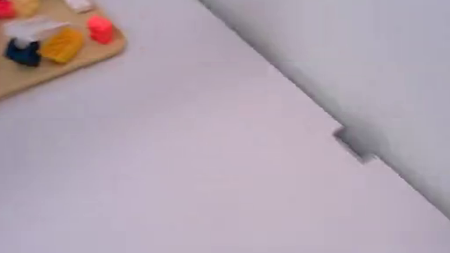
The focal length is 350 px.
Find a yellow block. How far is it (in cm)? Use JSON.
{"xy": [60, 48], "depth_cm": 51.3}
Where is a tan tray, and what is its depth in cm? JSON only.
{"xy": [7, 78], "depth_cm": 49.3}
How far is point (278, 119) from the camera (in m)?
0.540
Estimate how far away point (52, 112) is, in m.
0.477
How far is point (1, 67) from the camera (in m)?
0.502
